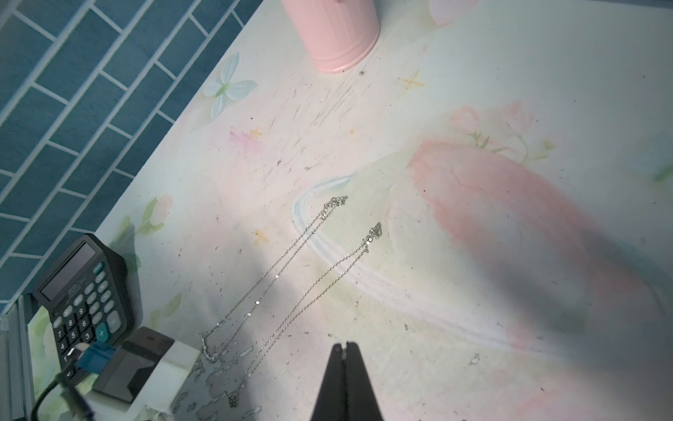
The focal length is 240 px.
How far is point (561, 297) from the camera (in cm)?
15.5
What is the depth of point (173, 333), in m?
0.27
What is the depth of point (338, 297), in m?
0.21
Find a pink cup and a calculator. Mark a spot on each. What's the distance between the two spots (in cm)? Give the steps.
Pink cup: at (337, 27), depth: about 23.8 cm
Calculator: at (82, 295), depth: about 30.5 cm
Difference across the image: about 42.9 cm
Depth difference = 30.5 - 23.8 = 6.7 cm
Total distance = sqrt(difference across the image^2 + depth difference^2) = sqrt(42.9^2 + 6.7^2) = 43.4 cm
